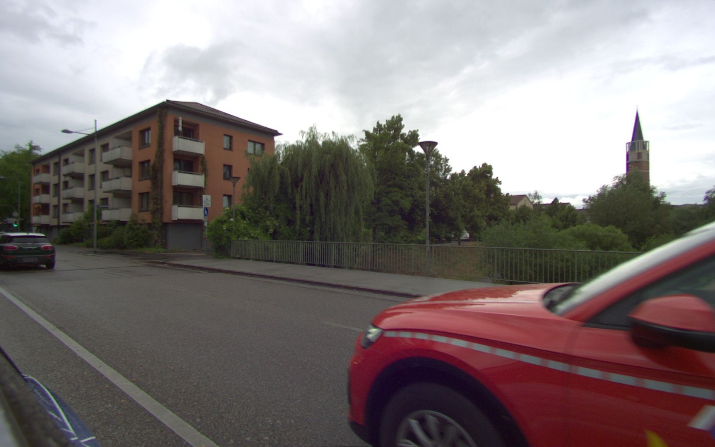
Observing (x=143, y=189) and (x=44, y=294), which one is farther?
(x=143, y=189)

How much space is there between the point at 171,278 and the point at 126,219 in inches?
1008

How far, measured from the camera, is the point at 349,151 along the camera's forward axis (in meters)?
22.2

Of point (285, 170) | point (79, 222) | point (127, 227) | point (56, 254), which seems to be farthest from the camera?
point (79, 222)

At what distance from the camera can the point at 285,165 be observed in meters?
23.9

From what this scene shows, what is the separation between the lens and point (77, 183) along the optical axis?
43.7 m

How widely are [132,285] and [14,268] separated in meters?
7.17

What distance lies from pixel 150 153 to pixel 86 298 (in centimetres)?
2758

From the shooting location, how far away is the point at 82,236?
40.7 meters

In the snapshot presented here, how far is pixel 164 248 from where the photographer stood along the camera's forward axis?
30823 mm

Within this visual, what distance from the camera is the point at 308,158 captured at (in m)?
23.3

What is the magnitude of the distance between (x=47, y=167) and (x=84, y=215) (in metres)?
25.0

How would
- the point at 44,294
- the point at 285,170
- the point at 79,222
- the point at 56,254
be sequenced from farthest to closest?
the point at 79,222
the point at 285,170
the point at 56,254
the point at 44,294

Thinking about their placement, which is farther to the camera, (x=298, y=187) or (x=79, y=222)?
(x=79, y=222)

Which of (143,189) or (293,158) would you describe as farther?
(143,189)

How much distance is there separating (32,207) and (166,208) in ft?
139

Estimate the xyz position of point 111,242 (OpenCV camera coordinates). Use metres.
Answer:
(-21.30, 1.72, 32.89)

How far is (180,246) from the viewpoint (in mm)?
31545

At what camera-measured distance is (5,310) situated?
23.1 ft

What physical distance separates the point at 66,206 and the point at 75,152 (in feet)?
21.0

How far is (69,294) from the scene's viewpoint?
29.3 ft

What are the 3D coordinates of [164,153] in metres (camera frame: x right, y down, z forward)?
(-15.45, -5.52, 30.62)

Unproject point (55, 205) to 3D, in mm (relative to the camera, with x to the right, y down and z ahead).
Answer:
(-39511, -2213, 49452)
